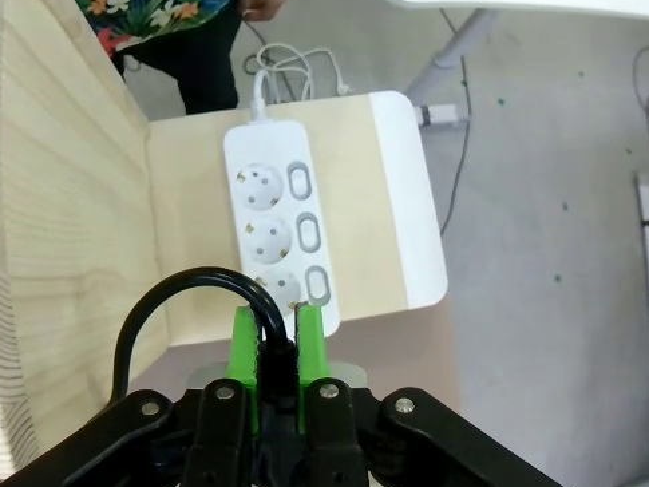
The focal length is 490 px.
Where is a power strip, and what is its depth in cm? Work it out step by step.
Pixel: (273, 208)
Opposite edges: (261, 120), (293, 307)
Size in the image = √((293 - 261)² + (307 - 120)²) = 190 px
Real size ≈ 15.1 cm
Distance from the camera = focal length · real size / size in the image = 490 · 15.1 / 190 = 38.9 cm
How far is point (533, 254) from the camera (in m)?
1.391
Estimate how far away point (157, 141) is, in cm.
42.5
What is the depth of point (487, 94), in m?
1.463
